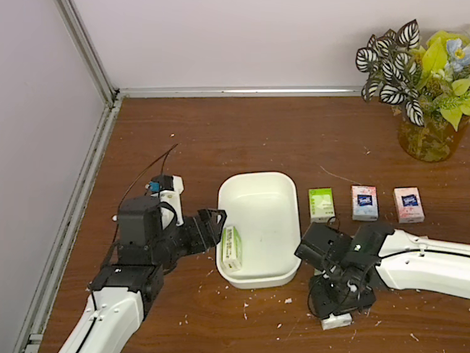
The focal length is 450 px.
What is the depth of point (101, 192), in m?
1.061
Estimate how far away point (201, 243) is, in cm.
76.0
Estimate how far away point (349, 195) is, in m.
1.019
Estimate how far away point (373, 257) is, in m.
0.589
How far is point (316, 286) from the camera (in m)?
0.750
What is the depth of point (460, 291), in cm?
52.6
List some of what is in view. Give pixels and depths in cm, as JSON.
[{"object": "white plastic storage box", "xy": [260, 240], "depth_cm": 95.5}, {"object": "green edge tissue pack", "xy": [231, 248], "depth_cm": 89.1}, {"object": "pink pocket tissue pack", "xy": [408, 200], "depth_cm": 98.4}, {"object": "potted artificial plant", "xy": [433, 89], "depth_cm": 93.0}]
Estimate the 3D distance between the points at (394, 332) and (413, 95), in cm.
45.2
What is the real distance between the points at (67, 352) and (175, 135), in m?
0.710
